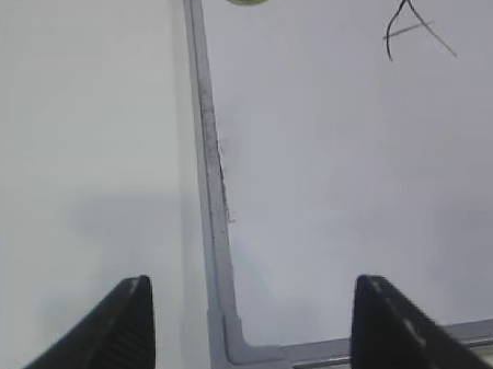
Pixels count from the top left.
What forward distance along the tool axis separates the fingertips from the blackboard at <206, 148>? -> About 31.0 cm
left or right of the jaws: the blackboard at <206, 148> -> Left
